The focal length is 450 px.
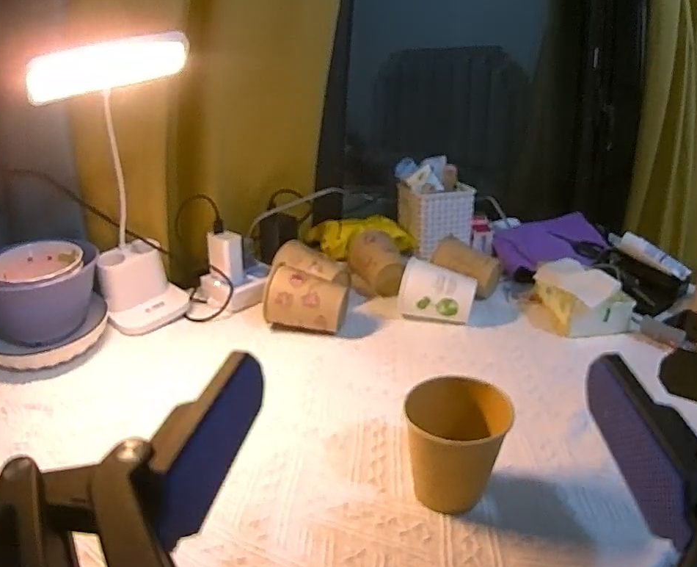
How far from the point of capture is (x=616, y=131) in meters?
1.02

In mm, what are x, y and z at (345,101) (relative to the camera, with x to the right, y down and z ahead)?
(-11, -293, 690)

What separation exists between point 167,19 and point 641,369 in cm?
66.1

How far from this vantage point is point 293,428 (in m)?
0.37

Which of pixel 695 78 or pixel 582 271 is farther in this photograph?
pixel 695 78

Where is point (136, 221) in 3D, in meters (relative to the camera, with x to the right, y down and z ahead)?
(-0.273, -0.071, 0.523)

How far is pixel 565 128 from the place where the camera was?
43.78 inches

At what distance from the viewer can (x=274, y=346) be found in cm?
48.7

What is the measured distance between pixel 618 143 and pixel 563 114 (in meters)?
0.18

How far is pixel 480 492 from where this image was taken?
276 mm

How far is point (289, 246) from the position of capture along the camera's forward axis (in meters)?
0.58

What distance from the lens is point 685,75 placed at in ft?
2.80

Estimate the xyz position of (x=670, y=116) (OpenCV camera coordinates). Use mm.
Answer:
(859, -441, 918)

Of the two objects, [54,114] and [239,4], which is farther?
[239,4]

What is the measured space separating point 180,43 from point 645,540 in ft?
1.79

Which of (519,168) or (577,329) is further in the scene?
(519,168)

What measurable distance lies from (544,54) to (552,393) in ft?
3.33

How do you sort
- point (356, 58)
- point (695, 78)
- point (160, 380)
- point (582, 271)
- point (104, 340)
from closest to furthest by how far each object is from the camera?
point (160, 380)
point (104, 340)
point (582, 271)
point (356, 58)
point (695, 78)

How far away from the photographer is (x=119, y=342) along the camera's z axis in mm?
465

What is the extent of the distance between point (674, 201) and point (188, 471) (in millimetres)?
1294

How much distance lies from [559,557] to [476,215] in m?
0.61

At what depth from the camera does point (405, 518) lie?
0.910 ft

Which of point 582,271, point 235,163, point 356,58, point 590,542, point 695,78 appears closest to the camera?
point 590,542
